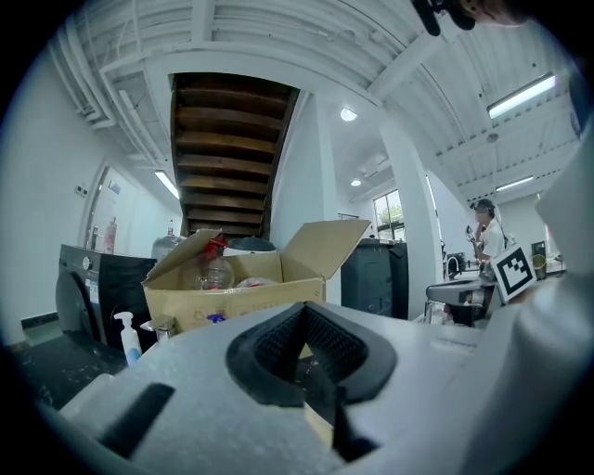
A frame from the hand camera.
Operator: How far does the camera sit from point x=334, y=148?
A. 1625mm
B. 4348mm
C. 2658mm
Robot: B
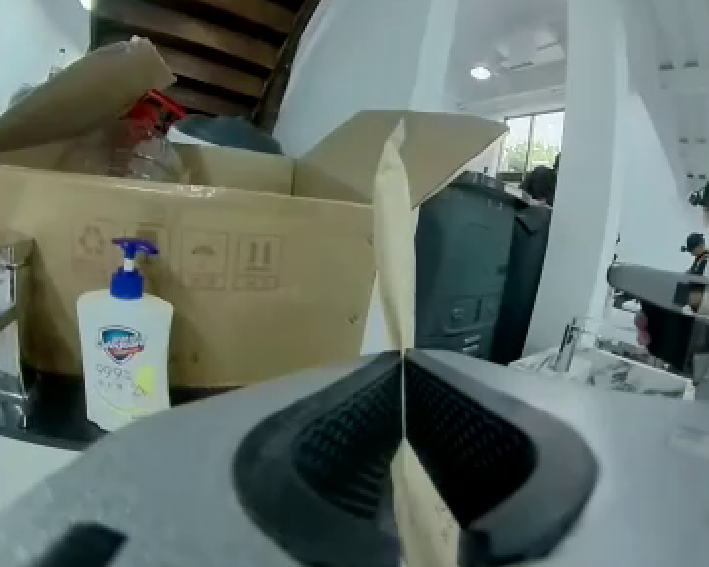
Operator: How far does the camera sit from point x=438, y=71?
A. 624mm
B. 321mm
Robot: A
